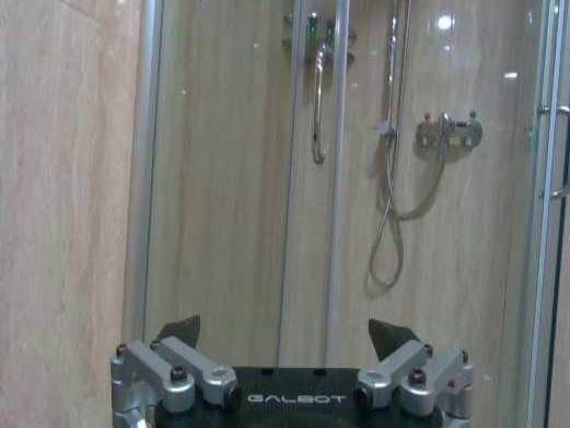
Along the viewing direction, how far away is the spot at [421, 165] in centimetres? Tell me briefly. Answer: Roughly 133cm.
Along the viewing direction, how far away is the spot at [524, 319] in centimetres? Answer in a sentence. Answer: I'd estimate 84cm.
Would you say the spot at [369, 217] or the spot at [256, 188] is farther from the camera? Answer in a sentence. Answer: My answer is the spot at [369, 217].
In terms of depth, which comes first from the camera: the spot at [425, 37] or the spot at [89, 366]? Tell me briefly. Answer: the spot at [89, 366]
